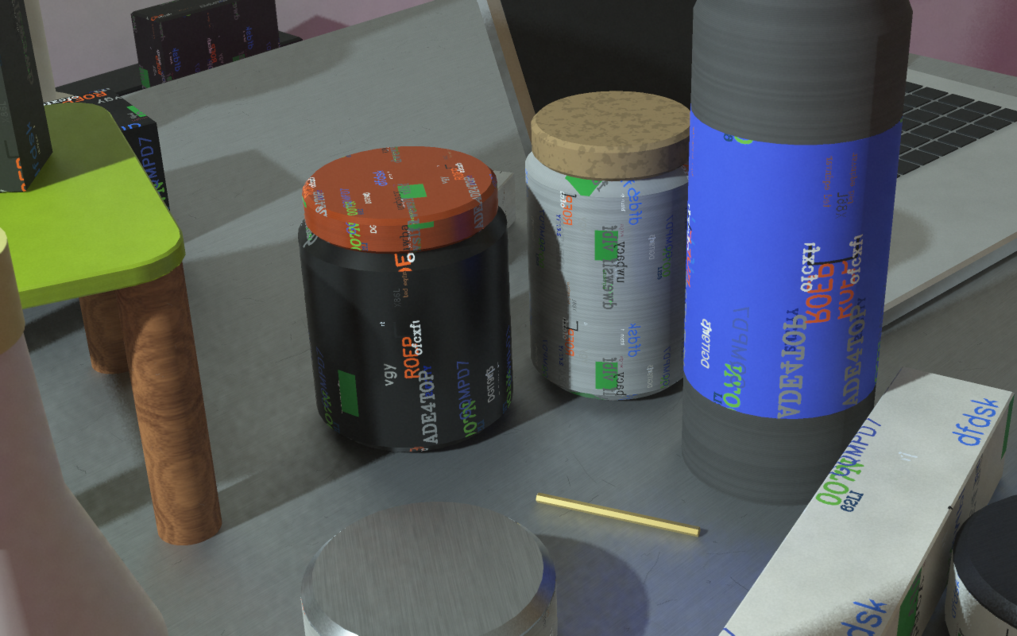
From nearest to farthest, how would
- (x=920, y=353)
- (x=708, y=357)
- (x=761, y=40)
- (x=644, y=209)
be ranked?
(x=761, y=40), (x=708, y=357), (x=644, y=209), (x=920, y=353)

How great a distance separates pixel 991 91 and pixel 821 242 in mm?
480

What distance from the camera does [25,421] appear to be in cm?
26.7

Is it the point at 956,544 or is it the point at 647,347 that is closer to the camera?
the point at 956,544

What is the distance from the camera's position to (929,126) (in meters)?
0.887

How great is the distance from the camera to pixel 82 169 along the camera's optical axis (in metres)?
0.577

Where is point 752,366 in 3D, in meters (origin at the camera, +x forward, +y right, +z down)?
(0.548, 0.091, 0.018)

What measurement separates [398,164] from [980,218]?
1.097 feet

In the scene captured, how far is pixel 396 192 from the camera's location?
1.925ft

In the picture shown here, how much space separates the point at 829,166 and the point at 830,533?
125 mm

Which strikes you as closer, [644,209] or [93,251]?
[93,251]

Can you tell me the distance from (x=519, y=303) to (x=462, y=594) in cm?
27.2

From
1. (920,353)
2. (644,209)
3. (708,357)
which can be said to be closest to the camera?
(708,357)

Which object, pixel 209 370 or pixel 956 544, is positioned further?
pixel 209 370

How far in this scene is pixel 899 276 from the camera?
71.6 cm

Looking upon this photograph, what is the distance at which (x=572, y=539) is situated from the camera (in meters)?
0.559

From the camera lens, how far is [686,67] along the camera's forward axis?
0.884 m

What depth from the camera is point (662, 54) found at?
34.34 inches

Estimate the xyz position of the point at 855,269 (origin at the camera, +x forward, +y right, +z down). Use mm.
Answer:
(530, 125, -18)

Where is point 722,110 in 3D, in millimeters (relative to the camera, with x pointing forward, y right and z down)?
(512, 74, -72)

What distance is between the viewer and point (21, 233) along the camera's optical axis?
1.725ft

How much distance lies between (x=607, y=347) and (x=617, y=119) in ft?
0.316

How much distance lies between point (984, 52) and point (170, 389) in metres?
2.859
